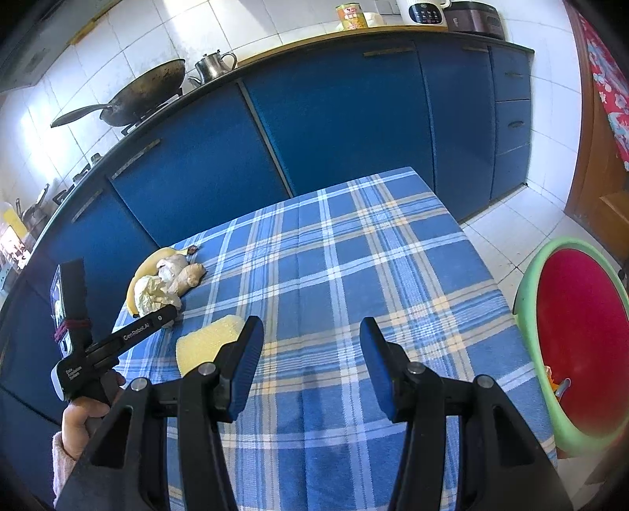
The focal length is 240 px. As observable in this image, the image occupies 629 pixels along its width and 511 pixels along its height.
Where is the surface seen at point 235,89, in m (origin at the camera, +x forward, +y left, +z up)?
(0.395, 0.163, 0.359)

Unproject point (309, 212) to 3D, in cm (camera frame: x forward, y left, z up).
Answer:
(33.2, 0.5, 6.6)

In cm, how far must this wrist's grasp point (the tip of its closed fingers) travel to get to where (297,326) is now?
8.9

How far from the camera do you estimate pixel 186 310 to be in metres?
0.279

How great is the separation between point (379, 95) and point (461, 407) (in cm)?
63.9

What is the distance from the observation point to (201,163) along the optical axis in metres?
0.471

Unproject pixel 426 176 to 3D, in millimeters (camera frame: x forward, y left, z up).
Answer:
(686, -367, 271)

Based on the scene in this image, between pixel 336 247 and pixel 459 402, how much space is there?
215 mm

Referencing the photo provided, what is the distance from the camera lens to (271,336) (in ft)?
0.707

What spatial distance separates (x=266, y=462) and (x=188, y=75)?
1.103 metres

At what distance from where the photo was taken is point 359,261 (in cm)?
24.1

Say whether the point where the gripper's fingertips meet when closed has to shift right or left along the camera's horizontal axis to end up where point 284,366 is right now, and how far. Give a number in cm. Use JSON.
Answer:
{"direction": "left", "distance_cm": 2.5}

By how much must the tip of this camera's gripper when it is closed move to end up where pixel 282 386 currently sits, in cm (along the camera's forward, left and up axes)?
(4.8, 2.6, -6.7)

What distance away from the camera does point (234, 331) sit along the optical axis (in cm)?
20.4

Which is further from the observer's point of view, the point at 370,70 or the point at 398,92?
the point at 398,92

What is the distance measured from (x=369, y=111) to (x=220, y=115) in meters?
0.353

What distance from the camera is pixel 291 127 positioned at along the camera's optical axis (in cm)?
48.6

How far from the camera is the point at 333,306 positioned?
0.711 feet

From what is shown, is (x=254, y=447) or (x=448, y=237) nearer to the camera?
(x=254, y=447)

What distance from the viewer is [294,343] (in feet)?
0.665

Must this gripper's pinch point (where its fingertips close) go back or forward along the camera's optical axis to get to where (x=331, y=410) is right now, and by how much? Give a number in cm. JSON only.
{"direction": "forward", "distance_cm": 2.3}

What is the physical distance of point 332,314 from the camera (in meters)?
0.211

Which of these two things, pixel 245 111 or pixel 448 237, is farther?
pixel 245 111

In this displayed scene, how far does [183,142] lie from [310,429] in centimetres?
55.0

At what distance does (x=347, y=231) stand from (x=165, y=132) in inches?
17.69

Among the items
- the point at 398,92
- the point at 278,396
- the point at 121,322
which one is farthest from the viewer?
the point at 398,92

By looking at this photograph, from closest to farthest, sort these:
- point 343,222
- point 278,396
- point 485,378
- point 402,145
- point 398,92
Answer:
point 485,378
point 278,396
point 343,222
point 398,92
point 402,145
